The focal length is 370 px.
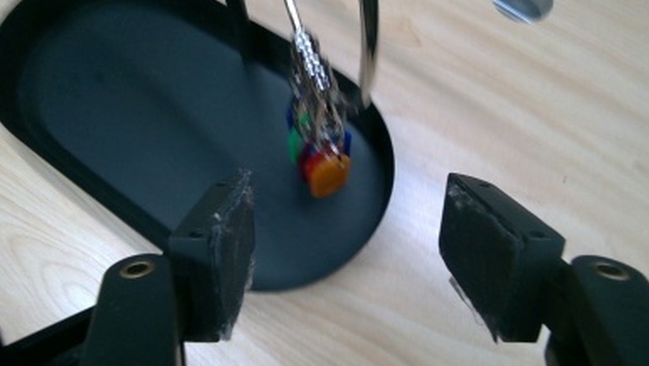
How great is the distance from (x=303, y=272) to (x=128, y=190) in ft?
0.425

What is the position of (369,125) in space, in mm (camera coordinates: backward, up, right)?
(-251, 40, 30)

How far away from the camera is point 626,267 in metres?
0.068

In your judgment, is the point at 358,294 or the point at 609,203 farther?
the point at 609,203

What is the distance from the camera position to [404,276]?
0.228 m

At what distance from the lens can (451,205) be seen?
100 millimetres

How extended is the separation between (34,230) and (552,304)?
28.5cm

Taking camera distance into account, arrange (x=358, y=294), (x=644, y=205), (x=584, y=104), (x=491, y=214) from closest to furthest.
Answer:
(x=491, y=214) → (x=358, y=294) → (x=644, y=205) → (x=584, y=104)

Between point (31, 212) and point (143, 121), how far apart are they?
3.69 inches

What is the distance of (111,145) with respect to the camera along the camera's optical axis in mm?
253

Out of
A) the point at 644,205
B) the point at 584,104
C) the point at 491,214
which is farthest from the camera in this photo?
the point at 584,104

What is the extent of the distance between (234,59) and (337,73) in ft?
0.265

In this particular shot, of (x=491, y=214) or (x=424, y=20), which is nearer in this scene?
(x=491, y=214)

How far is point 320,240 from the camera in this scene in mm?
233

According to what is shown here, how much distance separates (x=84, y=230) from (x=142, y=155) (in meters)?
0.061

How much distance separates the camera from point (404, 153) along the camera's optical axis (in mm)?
255

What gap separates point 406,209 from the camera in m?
0.242

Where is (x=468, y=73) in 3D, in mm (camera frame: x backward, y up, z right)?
(-278, 83, 108)

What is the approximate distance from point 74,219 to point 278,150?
142 mm

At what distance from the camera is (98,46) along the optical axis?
0.915 feet

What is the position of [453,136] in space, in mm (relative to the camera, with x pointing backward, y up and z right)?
(-260, 33, 91)

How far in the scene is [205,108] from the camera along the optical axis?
0.864 feet

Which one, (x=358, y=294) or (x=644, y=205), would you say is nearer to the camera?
(x=358, y=294)
